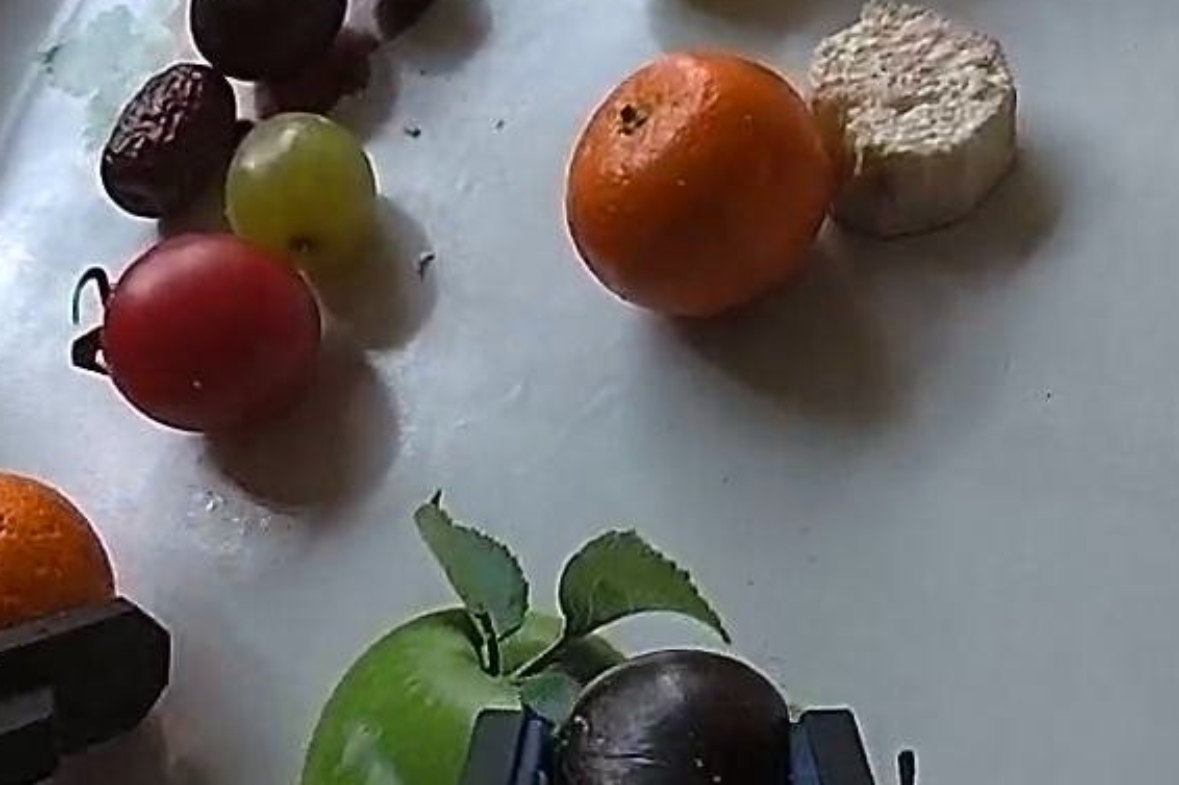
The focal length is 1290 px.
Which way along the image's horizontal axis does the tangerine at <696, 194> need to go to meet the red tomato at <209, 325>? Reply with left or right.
left
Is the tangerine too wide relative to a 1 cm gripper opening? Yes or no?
yes
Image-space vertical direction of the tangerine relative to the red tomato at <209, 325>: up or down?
up
